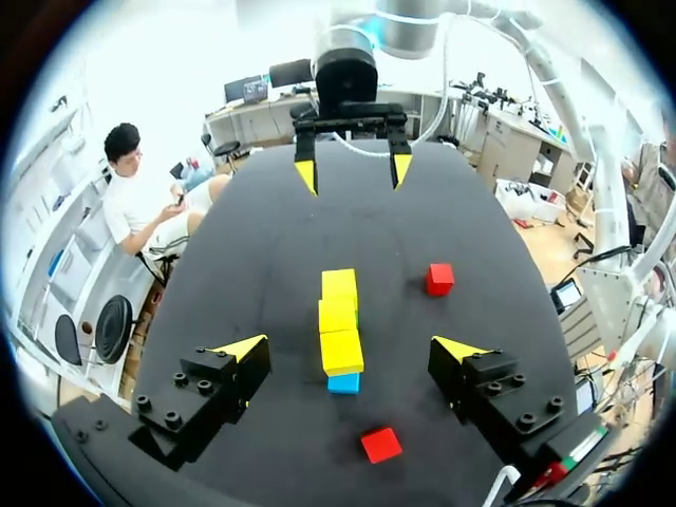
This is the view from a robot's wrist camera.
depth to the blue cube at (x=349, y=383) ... 19.4 cm.
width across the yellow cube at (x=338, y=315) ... 3.1 cm.
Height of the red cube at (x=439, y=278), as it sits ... 3.0 cm.
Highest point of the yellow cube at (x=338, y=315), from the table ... 8.8 cm.
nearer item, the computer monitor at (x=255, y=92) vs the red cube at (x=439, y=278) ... The red cube.
